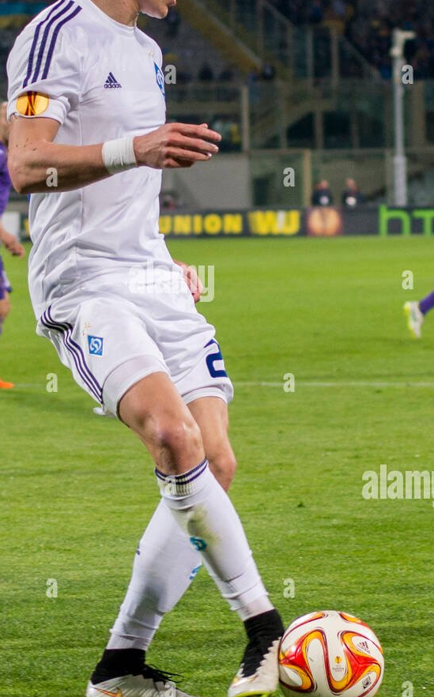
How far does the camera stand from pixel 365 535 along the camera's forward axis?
5.90m

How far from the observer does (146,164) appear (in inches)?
136

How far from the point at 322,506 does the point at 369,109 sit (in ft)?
94.8

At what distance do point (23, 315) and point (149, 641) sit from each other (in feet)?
44.6

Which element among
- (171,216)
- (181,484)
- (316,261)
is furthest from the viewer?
(171,216)

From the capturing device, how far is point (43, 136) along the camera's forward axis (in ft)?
11.9

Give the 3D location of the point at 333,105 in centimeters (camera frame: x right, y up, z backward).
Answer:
(279, 580, -3408)

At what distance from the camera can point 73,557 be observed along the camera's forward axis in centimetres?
552

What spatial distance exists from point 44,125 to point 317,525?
2.89m

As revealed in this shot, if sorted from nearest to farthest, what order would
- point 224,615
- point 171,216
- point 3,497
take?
1. point 224,615
2. point 3,497
3. point 171,216

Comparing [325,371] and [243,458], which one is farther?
[325,371]

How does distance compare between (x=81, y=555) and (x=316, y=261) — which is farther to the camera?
(x=316, y=261)

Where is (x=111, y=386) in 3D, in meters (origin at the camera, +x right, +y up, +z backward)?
(-0.27, -0.10, -3.66)

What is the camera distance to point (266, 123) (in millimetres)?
33634

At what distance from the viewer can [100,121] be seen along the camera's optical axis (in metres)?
3.83

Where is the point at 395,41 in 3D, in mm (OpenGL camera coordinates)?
(4244, 7298, -33939)

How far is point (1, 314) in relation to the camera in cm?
1066

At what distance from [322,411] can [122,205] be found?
5720 mm

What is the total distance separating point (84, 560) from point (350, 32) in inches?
1382

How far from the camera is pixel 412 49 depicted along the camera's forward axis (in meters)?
38.4

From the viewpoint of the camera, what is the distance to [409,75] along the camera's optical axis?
23.7m

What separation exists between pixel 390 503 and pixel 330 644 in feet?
9.25
